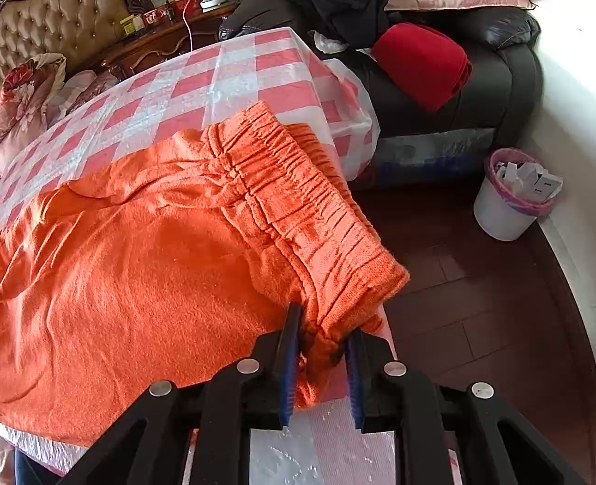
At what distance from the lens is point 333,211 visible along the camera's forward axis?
0.129m

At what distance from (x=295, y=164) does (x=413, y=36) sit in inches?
20.36

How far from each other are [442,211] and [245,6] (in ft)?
2.864

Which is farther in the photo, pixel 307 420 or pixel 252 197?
pixel 252 197

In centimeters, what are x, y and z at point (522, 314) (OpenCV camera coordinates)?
(66.1, 21.5, 63.5)

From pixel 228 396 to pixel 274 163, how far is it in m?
0.123

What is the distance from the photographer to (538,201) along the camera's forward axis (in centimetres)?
56.5

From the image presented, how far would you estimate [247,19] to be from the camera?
501 mm

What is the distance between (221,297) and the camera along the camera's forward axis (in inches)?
5.46

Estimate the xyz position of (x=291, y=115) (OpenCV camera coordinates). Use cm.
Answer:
(-0.8, -10.9, 23.0)

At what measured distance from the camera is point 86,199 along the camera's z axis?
0.198 meters

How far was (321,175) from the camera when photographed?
0.455 feet

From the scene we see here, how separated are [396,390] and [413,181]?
2.799 ft

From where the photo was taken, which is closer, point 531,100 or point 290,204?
point 290,204

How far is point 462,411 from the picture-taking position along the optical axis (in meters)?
0.058

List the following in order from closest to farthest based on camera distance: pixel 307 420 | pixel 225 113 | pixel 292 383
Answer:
1. pixel 292 383
2. pixel 307 420
3. pixel 225 113

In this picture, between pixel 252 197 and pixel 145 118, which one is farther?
pixel 145 118

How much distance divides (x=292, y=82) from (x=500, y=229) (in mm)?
781

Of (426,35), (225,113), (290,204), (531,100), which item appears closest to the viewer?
(290,204)

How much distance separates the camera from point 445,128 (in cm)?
64.2

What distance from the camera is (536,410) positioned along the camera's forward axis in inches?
19.04

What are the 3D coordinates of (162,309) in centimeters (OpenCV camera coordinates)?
(-7.4, 3.6, 14.1)

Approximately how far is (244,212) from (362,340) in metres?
0.098
